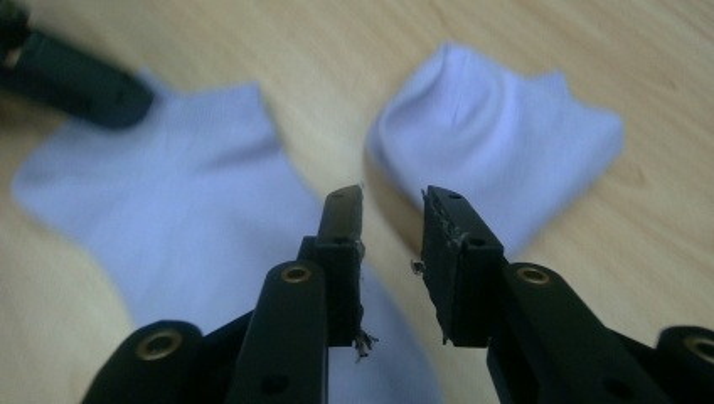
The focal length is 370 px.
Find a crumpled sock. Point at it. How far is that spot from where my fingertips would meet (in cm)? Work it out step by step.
Where the fingertips would meet: pixel (385, 223), depth ~ 11.2 cm
Crumpled sock: pixel (495, 143), depth ~ 16.3 cm
Forward = object depth - fingertip depth = 16.3 - 11.2 = 5.1 cm
Right of the fingertips ~ 5.3 cm
Down from the fingertips ~ -3.2 cm
Straight-line distance = sqrt(forward**2 + right**2 + down**2) = sqrt(5.1**2 + 5.3**2 + (-3.2)**2) = 8.0 cm
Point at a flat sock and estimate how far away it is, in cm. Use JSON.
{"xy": [184, 194], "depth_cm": 14.8}
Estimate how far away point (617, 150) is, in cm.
17.4
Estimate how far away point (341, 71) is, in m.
0.179
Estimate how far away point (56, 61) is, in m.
0.136
